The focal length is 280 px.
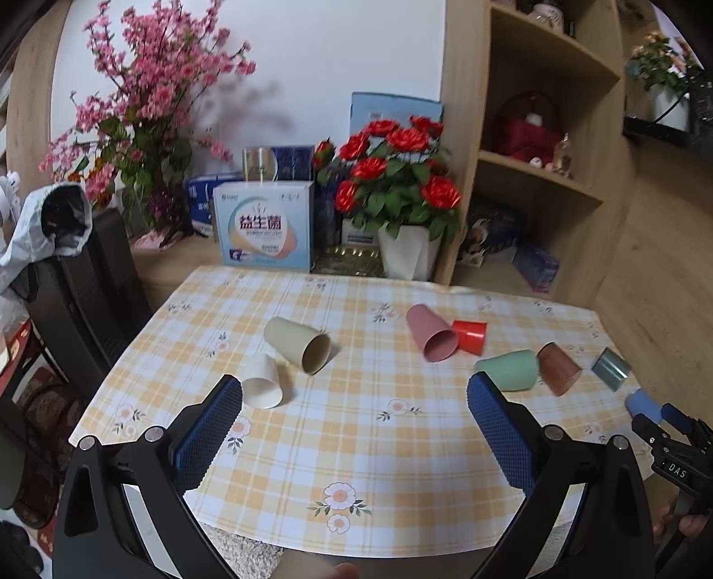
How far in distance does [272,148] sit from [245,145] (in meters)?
0.24

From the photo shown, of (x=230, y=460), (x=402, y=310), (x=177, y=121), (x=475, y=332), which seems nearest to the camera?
(x=230, y=460)

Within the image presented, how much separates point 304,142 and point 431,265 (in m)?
0.59

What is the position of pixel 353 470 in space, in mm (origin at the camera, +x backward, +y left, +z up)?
(-306, 3, -233)

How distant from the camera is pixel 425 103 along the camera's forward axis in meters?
0.67

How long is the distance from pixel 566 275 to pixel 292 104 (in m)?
1.03

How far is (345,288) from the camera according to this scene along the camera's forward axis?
2.171 ft

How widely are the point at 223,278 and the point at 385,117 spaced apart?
0.64 meters

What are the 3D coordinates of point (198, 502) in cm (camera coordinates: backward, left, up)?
(-22.9, 19.6, -26.5)

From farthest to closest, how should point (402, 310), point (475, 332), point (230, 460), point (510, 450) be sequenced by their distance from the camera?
point (402, 310) > point (475, 332) > point (230, 460) > point (510, 450)

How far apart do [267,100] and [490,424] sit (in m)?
1.02

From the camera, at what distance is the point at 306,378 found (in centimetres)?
43.1

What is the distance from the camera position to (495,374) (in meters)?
0.40

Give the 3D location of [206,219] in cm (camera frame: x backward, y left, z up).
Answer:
(-91.3, 55.8, 26.5)

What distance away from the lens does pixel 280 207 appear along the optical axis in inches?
26.74

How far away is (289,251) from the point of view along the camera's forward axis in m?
0.75

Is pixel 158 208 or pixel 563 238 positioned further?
pixel 158 208

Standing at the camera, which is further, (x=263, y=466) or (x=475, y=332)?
(x=475, y=332)

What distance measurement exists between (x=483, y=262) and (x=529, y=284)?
7.22 inches

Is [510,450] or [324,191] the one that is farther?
[324,191]

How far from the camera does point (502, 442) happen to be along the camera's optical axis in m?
0.08

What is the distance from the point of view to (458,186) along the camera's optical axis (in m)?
0.57

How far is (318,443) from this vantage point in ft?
1.10
